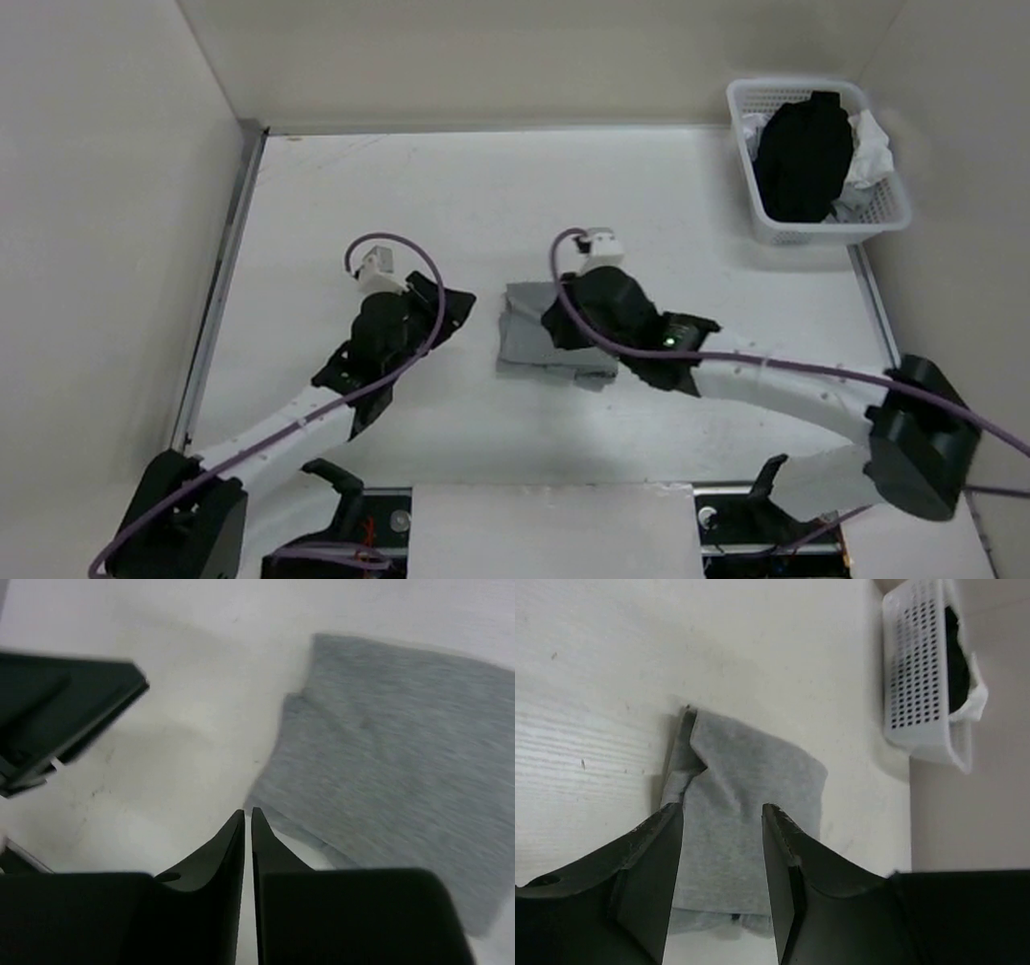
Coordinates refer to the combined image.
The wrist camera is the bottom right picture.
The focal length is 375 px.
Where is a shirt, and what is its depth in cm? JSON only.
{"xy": [749, 785], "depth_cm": 30.5}
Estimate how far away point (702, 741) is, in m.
0.273
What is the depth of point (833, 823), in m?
0.477
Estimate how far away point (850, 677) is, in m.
0.550
